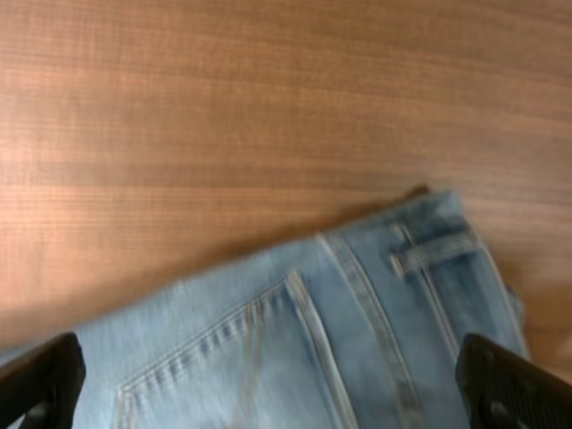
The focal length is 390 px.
1. What is the fingertip distance to the denim?
[A] 34.7 centimetres [B] 16.6 centimetres [C] 7.9 centimetres [D] 72.4 centimetres
B
